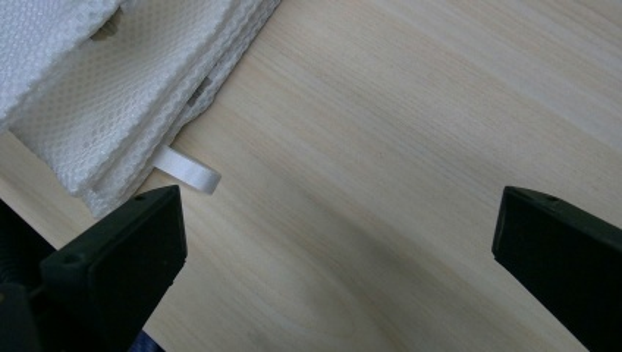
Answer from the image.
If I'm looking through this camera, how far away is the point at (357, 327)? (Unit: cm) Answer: approximately 13.9cm
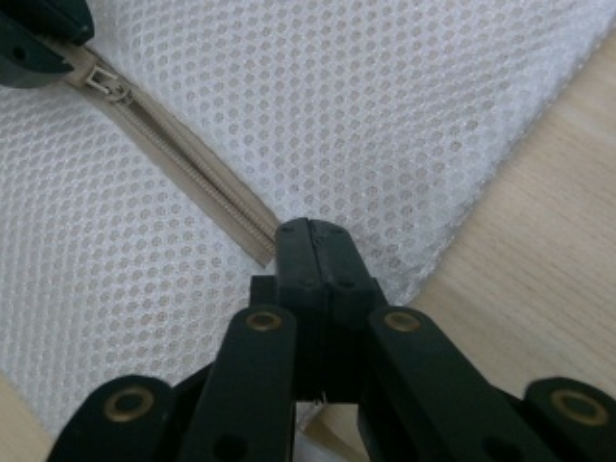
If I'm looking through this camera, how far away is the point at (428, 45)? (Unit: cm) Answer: approximately 11.4cm
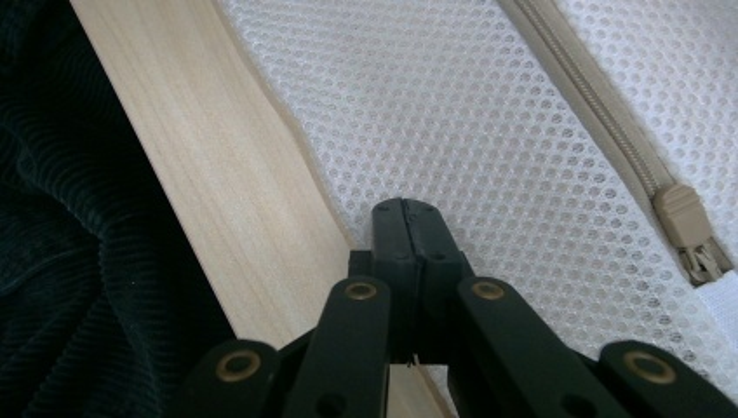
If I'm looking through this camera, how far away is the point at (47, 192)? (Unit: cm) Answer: approximately 12.8cm
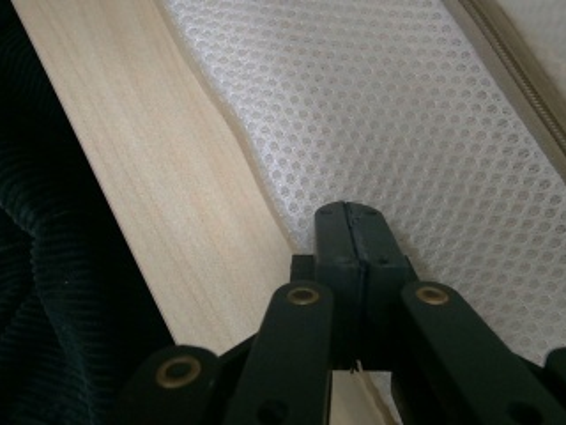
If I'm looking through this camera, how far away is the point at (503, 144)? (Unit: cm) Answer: approximately 10.5cm
